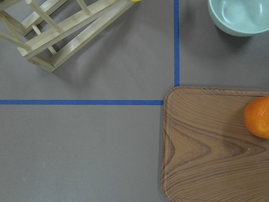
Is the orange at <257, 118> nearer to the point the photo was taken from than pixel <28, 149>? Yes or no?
yes
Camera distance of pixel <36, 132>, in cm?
39.0 cm
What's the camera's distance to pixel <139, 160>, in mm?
370 mm
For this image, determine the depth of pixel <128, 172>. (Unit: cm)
36.9 cm
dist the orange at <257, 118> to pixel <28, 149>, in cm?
42.0 cm
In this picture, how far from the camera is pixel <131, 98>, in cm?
38.1 cm
